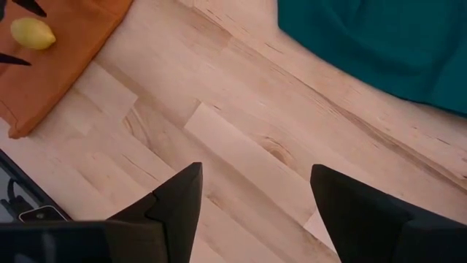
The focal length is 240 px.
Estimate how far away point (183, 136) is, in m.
0.309
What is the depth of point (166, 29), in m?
0.324
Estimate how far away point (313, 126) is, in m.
0.281
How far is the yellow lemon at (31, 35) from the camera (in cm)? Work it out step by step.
True size ~ 4.1 cm
Opposite edges: (28, 47), (37, 20)
Apparent size = sqrt((37 - 28)**2 + (47 - 20)**2) = 28 px
Depth = focal length * true size / apparent size = 240 * 4.1 / 28 = 35.1 cm
